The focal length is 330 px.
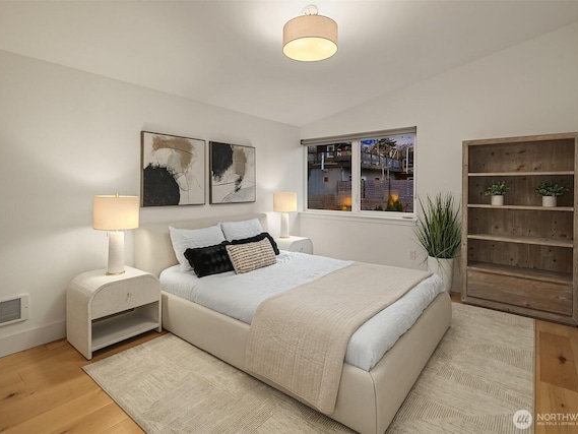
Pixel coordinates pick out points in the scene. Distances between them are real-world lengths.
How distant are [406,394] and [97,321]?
2.57 meters

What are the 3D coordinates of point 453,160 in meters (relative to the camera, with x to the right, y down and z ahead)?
(1.91, -0.66, 3.93)

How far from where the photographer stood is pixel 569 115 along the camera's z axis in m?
3.28

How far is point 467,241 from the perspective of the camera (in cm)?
362

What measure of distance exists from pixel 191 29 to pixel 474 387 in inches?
125

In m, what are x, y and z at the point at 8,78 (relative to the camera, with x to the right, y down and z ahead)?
(-2.06, -1.02, 2.40)

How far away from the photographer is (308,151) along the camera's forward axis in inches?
215

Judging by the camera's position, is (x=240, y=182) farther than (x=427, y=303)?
Yes

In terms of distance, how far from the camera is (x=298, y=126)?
5239 mm

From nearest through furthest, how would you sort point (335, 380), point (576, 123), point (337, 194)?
point (335, 380) → point (576, 123) → point (337, 194)

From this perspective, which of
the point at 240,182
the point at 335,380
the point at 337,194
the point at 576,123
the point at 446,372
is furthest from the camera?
the point at 337,194

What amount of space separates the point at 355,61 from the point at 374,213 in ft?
6.95

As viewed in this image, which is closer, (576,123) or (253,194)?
(576,123)

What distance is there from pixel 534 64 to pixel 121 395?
457 cm

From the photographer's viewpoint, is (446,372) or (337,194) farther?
(337,194)

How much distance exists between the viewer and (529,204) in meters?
3.49

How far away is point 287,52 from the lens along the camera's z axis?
2.47 m

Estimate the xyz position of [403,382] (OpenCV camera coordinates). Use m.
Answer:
(0.65, 0.94, 1.90)

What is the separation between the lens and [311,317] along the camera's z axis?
1952mm

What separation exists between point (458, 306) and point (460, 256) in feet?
2.00

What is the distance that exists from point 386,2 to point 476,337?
2752 mm

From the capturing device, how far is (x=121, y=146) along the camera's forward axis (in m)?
3.07

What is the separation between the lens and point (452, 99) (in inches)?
153
